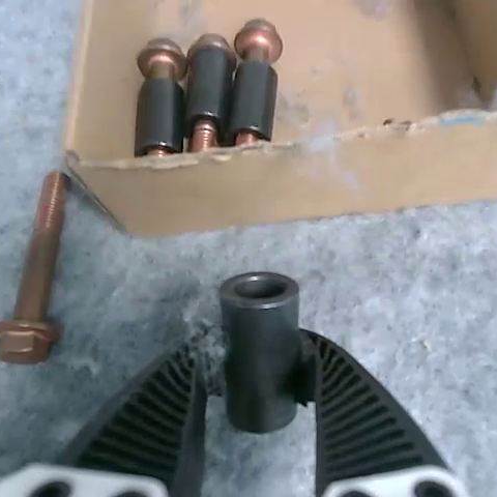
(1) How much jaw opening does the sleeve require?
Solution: 1.8 centimetres
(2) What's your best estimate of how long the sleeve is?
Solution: 3.9 centimetres
